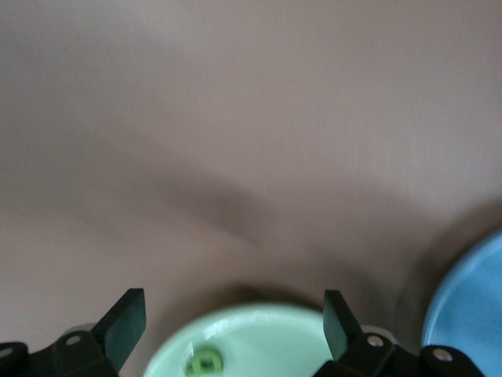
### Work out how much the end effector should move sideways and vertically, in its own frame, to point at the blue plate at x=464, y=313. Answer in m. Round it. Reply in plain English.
Aligning the claw with the blue plate at x=464, y=313 in the tool frame takes 0.17 m to the right and 0.04 m down.

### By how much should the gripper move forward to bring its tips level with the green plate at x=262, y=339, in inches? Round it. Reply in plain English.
Along the gripper's pointing direction, the green plate at x=262, y=339 lies ahead of the fingertips by 3 in.

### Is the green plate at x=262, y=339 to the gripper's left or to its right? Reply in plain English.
To bring the tool in line with the green plate at x=262, y=339, nudge it right.

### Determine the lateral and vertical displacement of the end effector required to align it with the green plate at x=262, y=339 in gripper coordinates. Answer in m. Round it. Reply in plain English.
The alignment correction needed for the green plate at x=262, y=339 in the gripper's frame is 0.02 m to the right and 0.06 m down.

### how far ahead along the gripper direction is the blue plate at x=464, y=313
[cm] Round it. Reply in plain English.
Only counting the approach direction, the blue plate at x=464, y=313 is forward of the fingertip plane by 6 cm.

